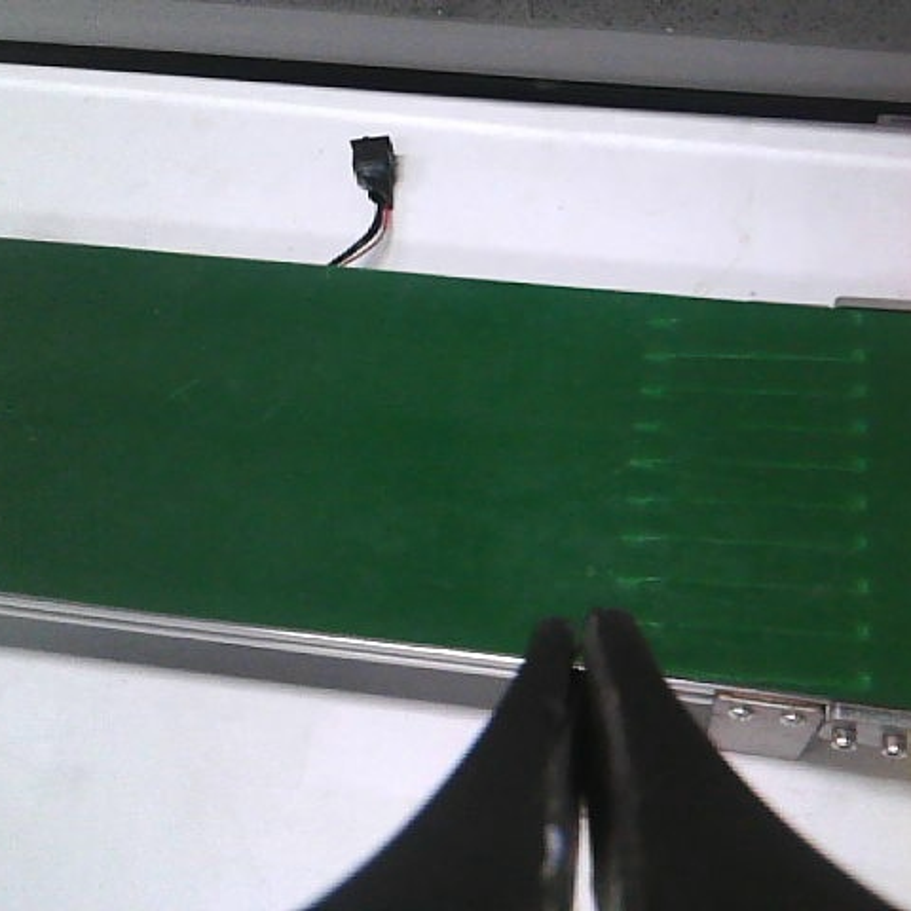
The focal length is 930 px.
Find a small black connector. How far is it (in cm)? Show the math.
Pixel: (376, 166)
Edges: (374, 137), (374, 202)
Size in the image = 202 - 137 = 65 px
Real size ≈ 3.5 cm
Depth = focal length × real size / size in the image = 930 × 3.5 / 65 = 50.1 cm
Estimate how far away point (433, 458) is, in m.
0.330
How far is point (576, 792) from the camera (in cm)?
8.4
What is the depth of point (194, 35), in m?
0.521
